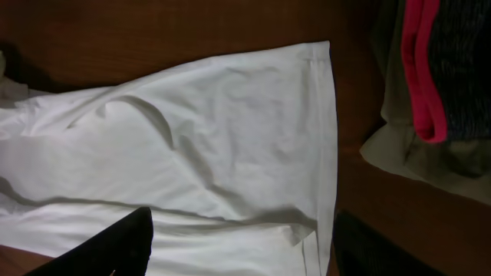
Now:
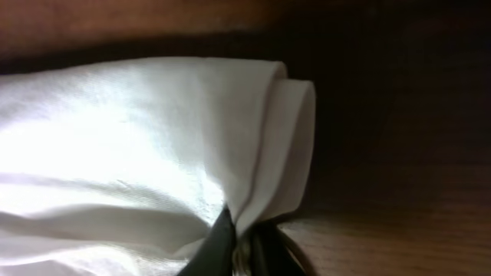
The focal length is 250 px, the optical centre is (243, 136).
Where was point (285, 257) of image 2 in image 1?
on the gripper
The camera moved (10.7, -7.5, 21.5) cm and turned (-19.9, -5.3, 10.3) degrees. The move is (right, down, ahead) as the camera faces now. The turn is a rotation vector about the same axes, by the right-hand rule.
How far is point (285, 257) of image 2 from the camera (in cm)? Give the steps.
Match in image 1: it moves with the camera, so can't triangulate
Depth by eye ~ 6.0 cm
